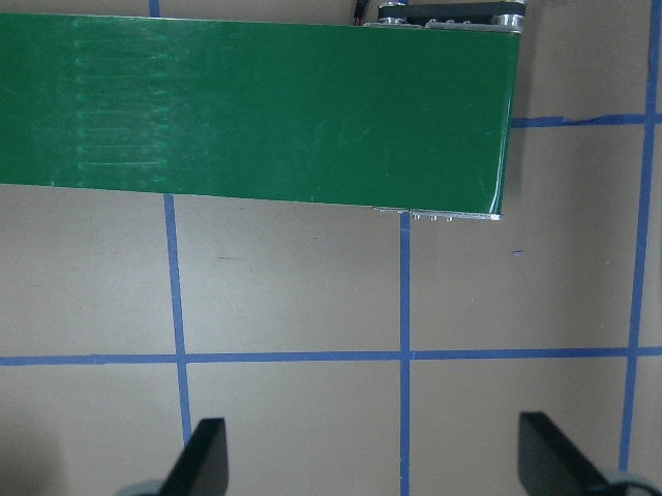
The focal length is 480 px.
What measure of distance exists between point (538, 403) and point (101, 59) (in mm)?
556

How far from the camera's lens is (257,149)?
1.378 feet

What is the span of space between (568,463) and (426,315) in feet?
1.32

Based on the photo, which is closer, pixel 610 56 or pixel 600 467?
pixel 610 56

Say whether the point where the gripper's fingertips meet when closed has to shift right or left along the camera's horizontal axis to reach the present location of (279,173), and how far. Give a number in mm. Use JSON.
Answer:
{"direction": "left", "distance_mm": 62}

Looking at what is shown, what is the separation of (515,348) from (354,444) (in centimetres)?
20.9

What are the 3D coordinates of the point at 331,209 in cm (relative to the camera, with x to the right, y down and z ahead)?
(-0.6, -3.7, 49.8)

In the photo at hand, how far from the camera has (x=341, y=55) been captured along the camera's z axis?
406 millimetres

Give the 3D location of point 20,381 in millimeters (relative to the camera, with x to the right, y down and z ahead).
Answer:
(-363, 157, 543)

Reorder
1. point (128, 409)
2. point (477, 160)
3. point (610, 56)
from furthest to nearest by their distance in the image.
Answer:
1. point (128, 409)
2. point (610, 56)
3. point (477, 160)

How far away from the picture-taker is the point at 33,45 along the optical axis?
0.42 metres

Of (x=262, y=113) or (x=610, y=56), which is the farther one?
(x=610, y=56)

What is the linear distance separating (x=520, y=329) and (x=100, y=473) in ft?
1.67

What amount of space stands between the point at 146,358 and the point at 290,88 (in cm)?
33.6

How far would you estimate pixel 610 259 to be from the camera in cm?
49.7

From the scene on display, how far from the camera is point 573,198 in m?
0.49

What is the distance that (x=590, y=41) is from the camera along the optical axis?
463mm

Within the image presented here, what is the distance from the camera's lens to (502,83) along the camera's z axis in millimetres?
404

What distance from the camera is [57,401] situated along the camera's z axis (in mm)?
546

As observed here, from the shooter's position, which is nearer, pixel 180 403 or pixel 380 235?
pixel 380 235

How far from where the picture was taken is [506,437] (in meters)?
0.53

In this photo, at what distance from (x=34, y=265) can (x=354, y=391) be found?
1.233ft

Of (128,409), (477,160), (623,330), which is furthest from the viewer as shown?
(128,409)

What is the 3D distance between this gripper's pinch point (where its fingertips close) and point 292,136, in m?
0.30

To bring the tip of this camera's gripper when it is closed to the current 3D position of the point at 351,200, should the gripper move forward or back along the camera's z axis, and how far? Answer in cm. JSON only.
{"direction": "forward", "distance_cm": 26.4}

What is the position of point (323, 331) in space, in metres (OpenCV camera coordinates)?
(-0.015, 0.094, 0.520)

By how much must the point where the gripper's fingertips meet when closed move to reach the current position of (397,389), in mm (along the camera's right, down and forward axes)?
(56, 100, 369)
